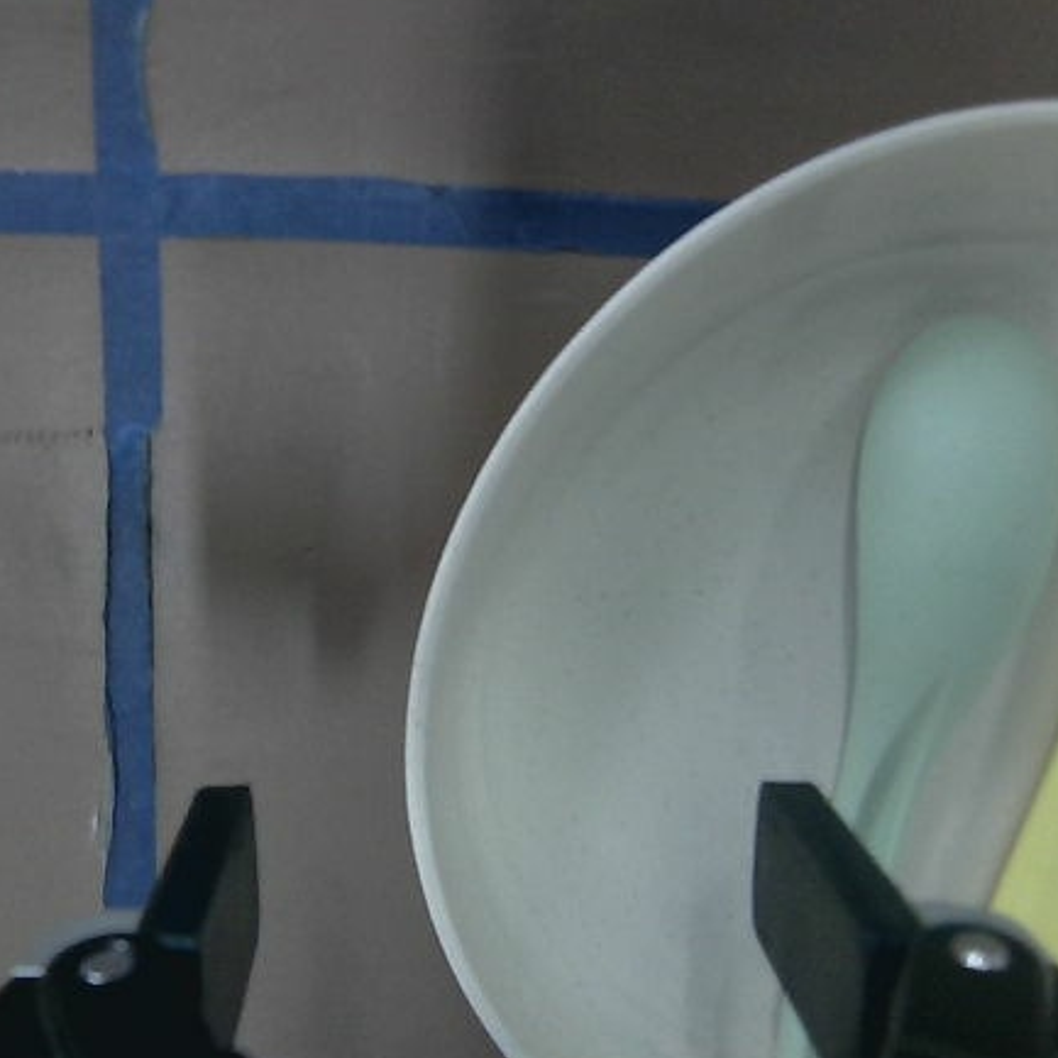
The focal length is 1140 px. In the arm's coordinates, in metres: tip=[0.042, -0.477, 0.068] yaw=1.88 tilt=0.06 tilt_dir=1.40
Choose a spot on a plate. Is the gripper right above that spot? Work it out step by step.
Plate: pixel (648, 714)
Spot straight below the gripper: (483, 730)
Offset right in the picture ≈ 0.029 m
Offset up in the picture ≈ 0.000 m
Picture right, in the arm's axes = (cos(yaw), sin(yaw)) = (cos(1.88), sin(1.88)) = (-0.304, 0.953)
Picture up, in the arm's axes = (-sin(yaw), cos(yaw)) = (-0.953, -0.304)
Move = offset right × picture right + offset up × picture up = 0.029 × (-0.304, 0.953) + 0.000 × (-0.953, -0.304) = (-0.009, 0.028) m
New position = tip + move = (0.042, -0.477) + (-0.009, 0.028) = (0.033, -0.449) m
Distance to move = √((-0.009)² + 0.028²) = 0.029 m
Lined up (within 0.02 m)? 0.029 ≥ 0.02, so no
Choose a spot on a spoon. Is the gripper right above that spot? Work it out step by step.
Spoon: pixel (956, 516)
Spot straight below the gripper: (483, 730)
Offset right in the picture ≈ 0.074 m
Offset up in the picture ≈ 0.038 m
Picture right, in the arm's axes = (cos(yaw), sin(yaw)) = (cos(1.88), sin(1.88)) = (-0.304, 0.953)
Picture up, in the arm's axes = (-sin(yaw), cos(yaw)) = (-0.953, -0.304)
Move = offset right × picture right + offset up × picture up = 0.074 × (-0.304, 0.953) + 0.038 × (-0.953, -0.304) = (-0.059, 0.059) m
New position = tip + move = (0.042, -0.477) + (-0.059, 0.059) = (-0.017, -0.418) m
Distance to move = √((-0.059)² + 0.059²) = 0.083 m
Lined up (within 0.02 m)? 0.083 ≥ 0.02, so no
